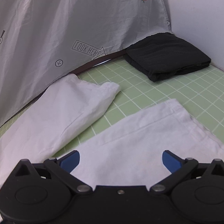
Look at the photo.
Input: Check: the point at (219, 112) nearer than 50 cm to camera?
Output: Yes.
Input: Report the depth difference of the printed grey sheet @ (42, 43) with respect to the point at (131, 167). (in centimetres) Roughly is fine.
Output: by 19 cm
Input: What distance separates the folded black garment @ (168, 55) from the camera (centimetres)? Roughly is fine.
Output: Roughly 36 cm.
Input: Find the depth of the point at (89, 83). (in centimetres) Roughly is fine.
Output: 42 cm or so.
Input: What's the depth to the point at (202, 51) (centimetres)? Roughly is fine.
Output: About 38 cm.
